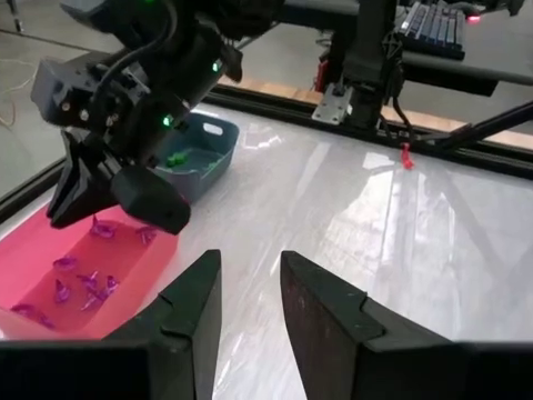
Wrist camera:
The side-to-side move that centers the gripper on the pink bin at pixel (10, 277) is 20.6 centimeters to the left.
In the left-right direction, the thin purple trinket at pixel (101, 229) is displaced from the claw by 14.9 centimeters to the left.
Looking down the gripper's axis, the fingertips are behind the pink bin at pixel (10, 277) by 19.2 centimeters.
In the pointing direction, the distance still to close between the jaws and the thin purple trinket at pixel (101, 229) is 28.7 centimeters.
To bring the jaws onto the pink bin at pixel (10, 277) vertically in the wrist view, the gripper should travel 12.3 centimeters down.
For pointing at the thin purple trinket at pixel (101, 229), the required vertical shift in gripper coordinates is down.
